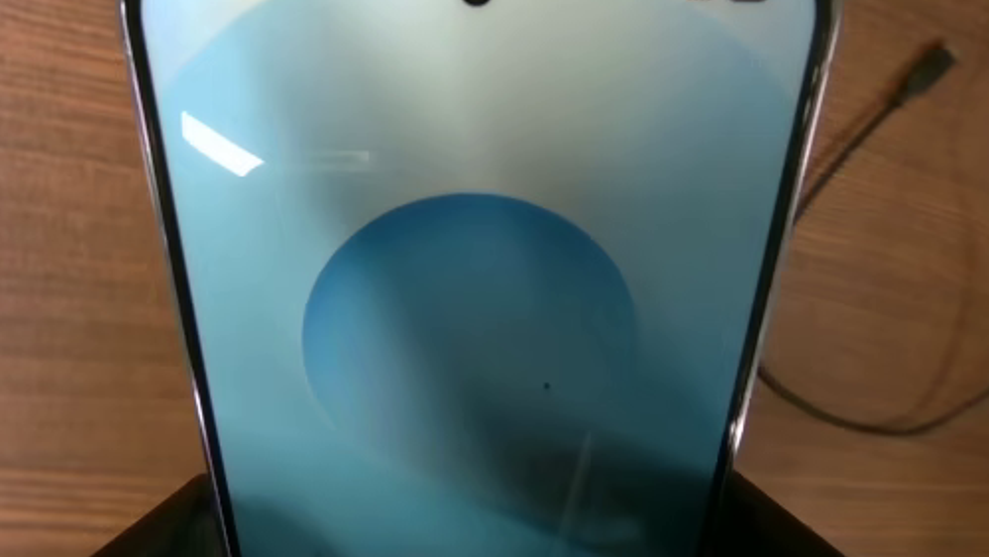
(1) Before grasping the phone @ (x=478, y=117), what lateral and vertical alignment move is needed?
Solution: Right 2 millimeters / up 57 millimeters.
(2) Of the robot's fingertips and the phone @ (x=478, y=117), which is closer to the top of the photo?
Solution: The phone @ (x=478, y=117).
